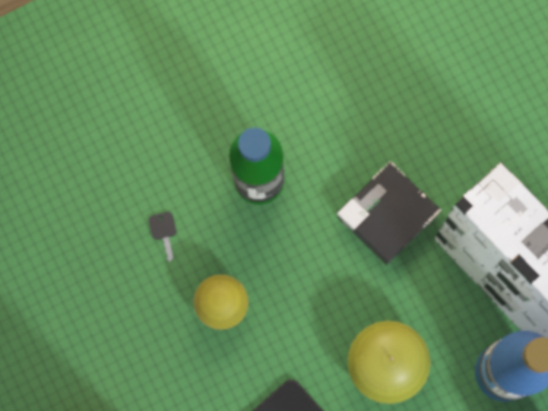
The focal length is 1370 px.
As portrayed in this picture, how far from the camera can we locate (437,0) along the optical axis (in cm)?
150.9

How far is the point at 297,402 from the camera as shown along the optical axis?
4.666 ft

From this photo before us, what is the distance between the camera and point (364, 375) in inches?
53.89

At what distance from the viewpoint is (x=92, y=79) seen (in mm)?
1500

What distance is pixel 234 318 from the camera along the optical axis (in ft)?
4.606

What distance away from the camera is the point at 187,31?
1.508m

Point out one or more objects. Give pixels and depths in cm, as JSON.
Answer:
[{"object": "key", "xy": [162, 230], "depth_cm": 146.4}, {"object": "bottle", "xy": [257, 166], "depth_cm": 133.0}]

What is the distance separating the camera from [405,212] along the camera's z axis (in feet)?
4.714
